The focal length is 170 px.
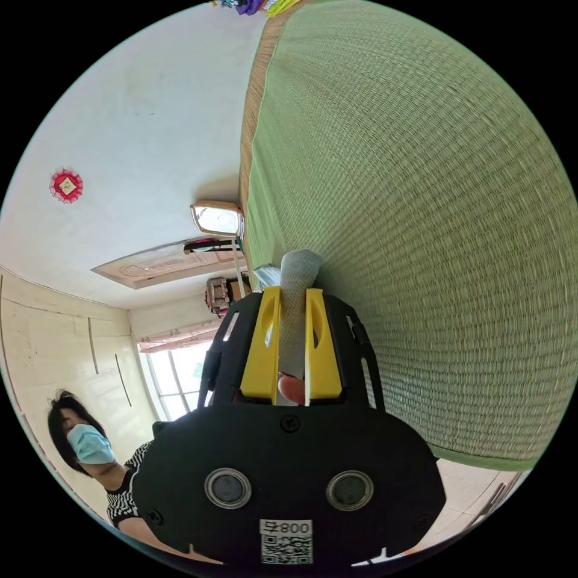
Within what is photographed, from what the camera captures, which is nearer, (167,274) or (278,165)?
(278,165)

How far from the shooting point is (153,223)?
1159mm

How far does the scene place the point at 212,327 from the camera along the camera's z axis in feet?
12.21

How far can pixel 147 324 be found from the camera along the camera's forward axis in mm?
3325

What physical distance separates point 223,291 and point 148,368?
3.18 meters

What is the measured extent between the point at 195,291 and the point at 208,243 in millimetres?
2245

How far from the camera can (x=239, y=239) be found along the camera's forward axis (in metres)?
1.61

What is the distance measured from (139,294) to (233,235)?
270.0cm

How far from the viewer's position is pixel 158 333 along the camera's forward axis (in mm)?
3381

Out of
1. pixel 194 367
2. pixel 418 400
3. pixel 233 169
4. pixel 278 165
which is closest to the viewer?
pixel 418 400

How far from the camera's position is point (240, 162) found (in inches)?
36.17

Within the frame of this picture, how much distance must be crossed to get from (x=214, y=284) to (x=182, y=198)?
2.17 m

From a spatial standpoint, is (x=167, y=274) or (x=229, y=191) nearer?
(x=229, y=191)

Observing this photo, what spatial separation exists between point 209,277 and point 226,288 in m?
0.39

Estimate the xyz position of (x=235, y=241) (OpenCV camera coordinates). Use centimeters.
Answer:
(-58.3, -54.4, 167.3)

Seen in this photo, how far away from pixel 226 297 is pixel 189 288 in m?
0.97

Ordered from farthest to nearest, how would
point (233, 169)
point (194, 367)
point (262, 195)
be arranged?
1. point (194, 367)
2. point (233, 169)
3. point (262, 195)

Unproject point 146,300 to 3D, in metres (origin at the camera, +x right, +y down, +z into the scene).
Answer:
(-3.326, 0.175, 3.029)

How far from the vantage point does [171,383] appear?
3410 millimetres

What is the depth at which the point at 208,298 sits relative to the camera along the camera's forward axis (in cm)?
316.4

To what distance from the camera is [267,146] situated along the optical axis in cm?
41.4

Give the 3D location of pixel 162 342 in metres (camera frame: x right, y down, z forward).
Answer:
(-3.209, 1.235, 3.384)

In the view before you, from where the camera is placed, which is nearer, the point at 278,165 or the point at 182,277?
the point at 278,165
